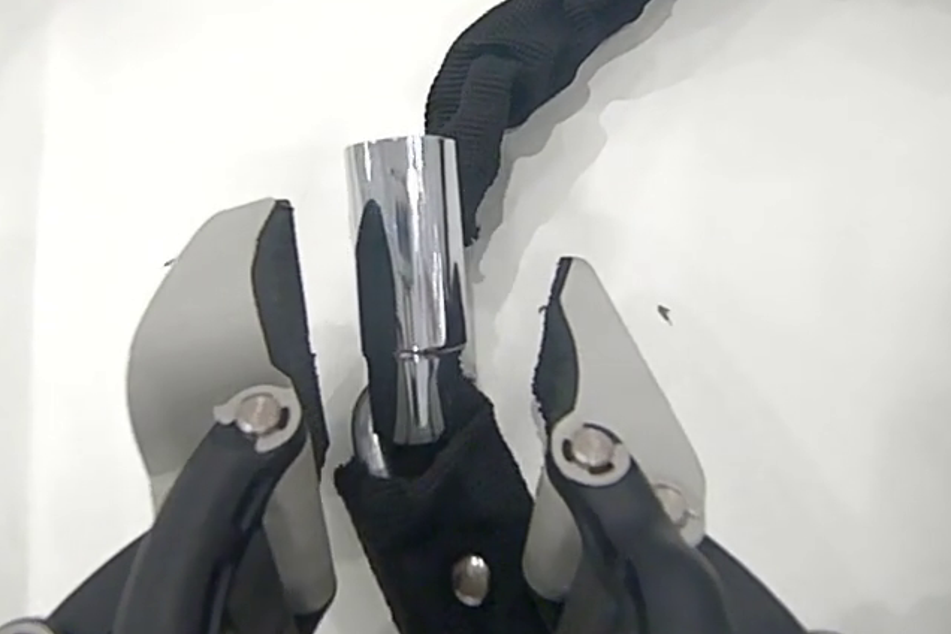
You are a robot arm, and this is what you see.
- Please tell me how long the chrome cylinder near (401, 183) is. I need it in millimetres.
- About 48 mm
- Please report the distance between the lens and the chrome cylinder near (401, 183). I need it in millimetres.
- About 112 mm
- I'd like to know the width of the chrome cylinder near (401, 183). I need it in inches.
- About 0.6 in
